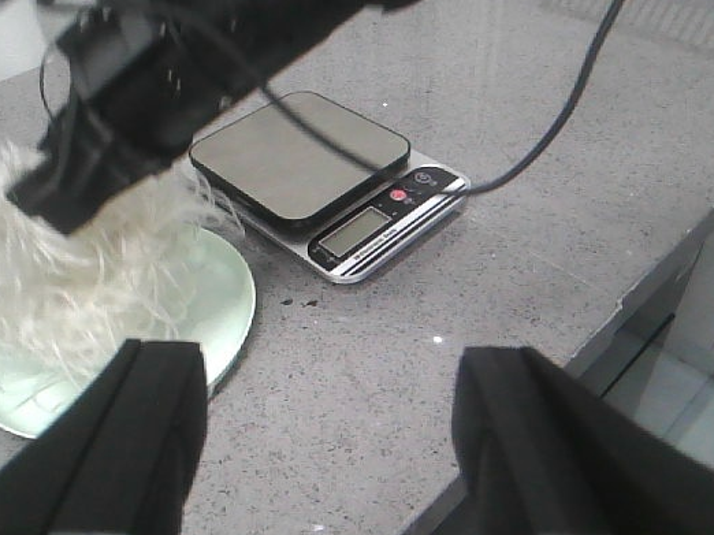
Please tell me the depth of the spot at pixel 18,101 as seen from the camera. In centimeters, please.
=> Approximately 67.8 centimeters.
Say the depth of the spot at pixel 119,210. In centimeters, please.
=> It's roughly 37.6 centimeters from the lens.
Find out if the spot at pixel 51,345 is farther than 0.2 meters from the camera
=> yes
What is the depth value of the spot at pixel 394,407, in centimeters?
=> 39.7 centimeters from the camera.
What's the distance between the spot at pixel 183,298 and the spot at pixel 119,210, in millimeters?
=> ~73 millimeters
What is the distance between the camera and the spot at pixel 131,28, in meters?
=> About 0.280 meters from the camera.
